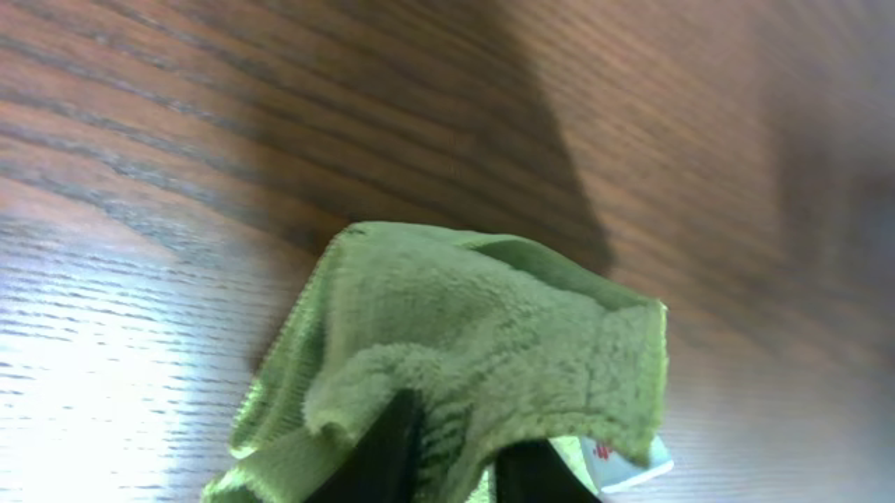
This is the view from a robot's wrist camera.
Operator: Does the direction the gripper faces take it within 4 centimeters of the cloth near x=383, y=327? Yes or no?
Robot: Yes.
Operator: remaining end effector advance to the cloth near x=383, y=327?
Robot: I'd say 34 millimeters.
